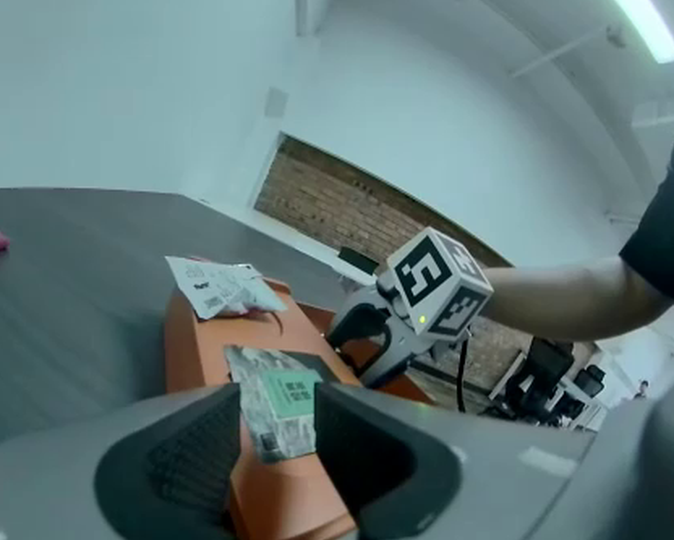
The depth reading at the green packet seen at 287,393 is 0.135 m.
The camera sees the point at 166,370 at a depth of 0.160 m.
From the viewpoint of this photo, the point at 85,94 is 0.271 m away.
